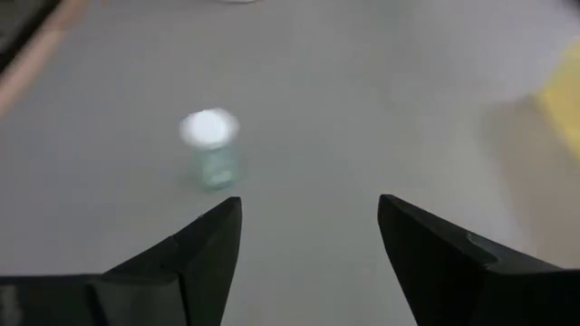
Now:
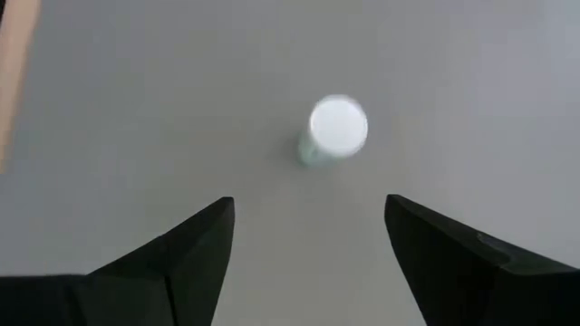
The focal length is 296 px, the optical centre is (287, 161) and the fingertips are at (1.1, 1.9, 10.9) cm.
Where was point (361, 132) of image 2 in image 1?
[232, 126]
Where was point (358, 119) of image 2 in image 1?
[227, 117]
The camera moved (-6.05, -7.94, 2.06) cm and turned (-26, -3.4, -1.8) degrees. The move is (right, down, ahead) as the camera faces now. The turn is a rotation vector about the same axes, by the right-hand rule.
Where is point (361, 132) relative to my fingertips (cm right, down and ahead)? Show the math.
In image 1: (232, 126)
Lens distortion: small
Corrected for the turn = (232, 126) rotated by (26, 3.4, 1.8) degrees = (246, -30)
Shift in y = -30 - 132 = -162 px
Pixels from centre = -30 - 161 = -191 px
Depth = (focal length * move down - pixels from centre * move ahead) / shift = (296 * (-7.94) - (-191) * 2.06) / (-162) = (-2350.24 - (-393.46)) / (-162) = -1956.78 / (-162) = 12.1 cm
Right of the camera = (x - centre x) * depth / focal length = (361 - 287) * 12.1 / 296 = 3.0 cm
Down from the camera = (y - centre y) * depth / focal length = (132 - 161) * 12.1 / 296 = -1.2 cm
From the fingertips = (right, down, depth) - fingertips = (3.0, -1.2, 12.1) - (1.1, 1.9, 10.9) = (1.9, -3.1, 1.2) cm
If I closed now, would that point be between the fingertips? no
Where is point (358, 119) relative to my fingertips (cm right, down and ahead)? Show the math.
In image 1: (227, 117)
Lens distortion: small
Corrected for the turn = (227, 117) rotated by (26, 3.4, 1.8) degrees = (239, -43)
Shift in y = -43 - 119 = -162 px
Pixels from centre = -43 - 161 = -204 px
Depth = (focal length * move down - pixels from centre * move ahead) / shift = (296 * (-7.94) - (-204) * 2.06) / (-162) = (-2350.24 - (-420.24)) / (-162) = -1930 / (-162) = 11.9 cm
Right of the camera = (x - centre x) * depth / focal length = (358 - 287) * 11.9 / 296 = 2.9 cm
Down from the camera = (y - centre y) * depth / focal length = (119 - 161) * 11.9 / 296 = -1.7 cm
From the fingertips = (right, down, depth) - fingertips = (2.9, -1.7, 11.9) - (1.1, 1.9, 10.9) = (1.8, -3.6, 1.0) cm
If I closed now, would that point be between the fingertips? no
